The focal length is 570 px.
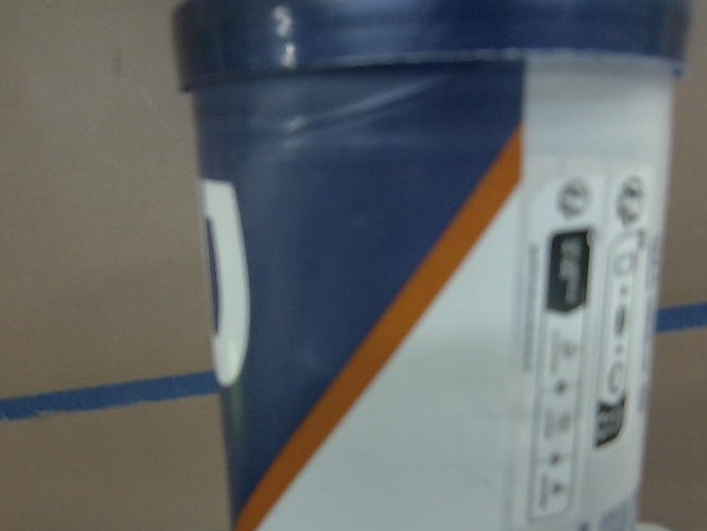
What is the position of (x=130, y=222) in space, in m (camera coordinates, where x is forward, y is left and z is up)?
(0.229, 0.088, 0.017)

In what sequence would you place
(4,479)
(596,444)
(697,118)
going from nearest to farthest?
1. (596,444)
2. (697,118)
3. (4,479)

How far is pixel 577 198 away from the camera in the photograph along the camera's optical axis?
0.265ft

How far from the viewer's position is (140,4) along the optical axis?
0.223 metres

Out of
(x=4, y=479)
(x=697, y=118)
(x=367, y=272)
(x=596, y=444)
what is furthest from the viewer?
(x=4, y=479)

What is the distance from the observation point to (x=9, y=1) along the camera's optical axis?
225mm

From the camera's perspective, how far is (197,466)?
23.6cm

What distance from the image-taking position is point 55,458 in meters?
0.238

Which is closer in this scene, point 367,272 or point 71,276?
point 367,272

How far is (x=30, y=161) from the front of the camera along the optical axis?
9.03 inches

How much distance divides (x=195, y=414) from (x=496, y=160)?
20.0 centimetres

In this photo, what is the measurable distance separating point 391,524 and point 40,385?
0.704 feet

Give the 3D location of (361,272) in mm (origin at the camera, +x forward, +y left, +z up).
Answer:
(65, -1, -1)

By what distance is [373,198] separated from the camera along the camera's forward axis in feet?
0.209

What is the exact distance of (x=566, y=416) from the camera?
85 mm

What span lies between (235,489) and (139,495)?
4.9 cm

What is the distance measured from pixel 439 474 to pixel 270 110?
0.047m

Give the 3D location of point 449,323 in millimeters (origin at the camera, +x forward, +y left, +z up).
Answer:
(66, -11, -7)

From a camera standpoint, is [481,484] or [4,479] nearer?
[481,484]

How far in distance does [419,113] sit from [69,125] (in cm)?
20.7

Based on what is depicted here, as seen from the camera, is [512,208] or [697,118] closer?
[512,208]

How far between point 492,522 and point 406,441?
17 millimetres

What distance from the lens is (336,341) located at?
67mm
